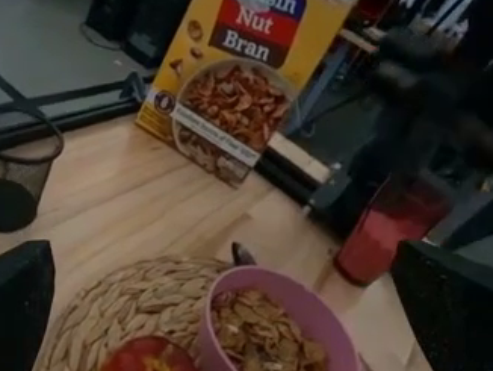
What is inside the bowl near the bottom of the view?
Cereal flakes.
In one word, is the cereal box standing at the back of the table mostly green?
Yellow.
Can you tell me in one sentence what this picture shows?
A breakfast scene on a light wooden table, with a bowl of cereal flakes, a woven mat, a red item at the bottom edge, a reddish cup and a cereal box, seen between dark gripper fingers.
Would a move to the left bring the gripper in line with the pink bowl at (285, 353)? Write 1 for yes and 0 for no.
0
